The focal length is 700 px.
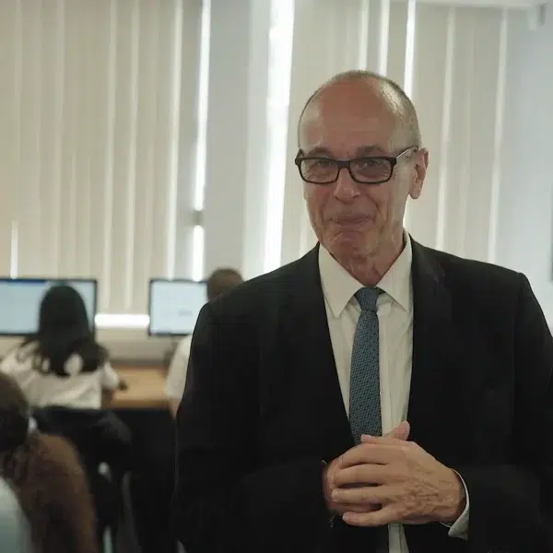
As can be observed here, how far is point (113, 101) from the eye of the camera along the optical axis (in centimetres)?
414

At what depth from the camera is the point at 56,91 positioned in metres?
4.09

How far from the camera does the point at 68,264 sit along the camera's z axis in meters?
4.16

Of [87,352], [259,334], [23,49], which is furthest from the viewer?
[23,49]

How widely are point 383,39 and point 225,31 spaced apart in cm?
99

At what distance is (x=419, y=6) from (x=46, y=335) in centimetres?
301

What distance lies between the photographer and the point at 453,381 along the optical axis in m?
0.99

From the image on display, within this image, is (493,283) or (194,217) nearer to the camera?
(493,283)

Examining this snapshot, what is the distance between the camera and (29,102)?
407cm

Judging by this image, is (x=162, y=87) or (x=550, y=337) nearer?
(x=550, y=337)

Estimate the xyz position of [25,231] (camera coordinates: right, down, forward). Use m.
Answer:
(-1.48, -0.26, 4.11)

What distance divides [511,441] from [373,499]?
0.25 metres

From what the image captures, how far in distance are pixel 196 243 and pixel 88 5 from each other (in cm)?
153

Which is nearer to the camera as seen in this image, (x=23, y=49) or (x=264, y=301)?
(x=264, y=301)

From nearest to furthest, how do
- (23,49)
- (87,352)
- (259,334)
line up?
1. (259,334)
2. (87,352)
3. (23,49)

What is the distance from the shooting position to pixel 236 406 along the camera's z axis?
993mm

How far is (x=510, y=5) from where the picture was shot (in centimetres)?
440

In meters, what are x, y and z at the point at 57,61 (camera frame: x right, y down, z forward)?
(-1.28, -1.26, 4.08)

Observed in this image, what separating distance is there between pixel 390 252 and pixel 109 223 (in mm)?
3325

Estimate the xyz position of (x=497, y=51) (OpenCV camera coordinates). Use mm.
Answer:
(1411, -1440, 4457)

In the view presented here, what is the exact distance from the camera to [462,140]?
4484mm

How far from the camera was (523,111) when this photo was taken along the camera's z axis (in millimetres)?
4492

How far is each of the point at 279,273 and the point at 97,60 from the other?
3.45m
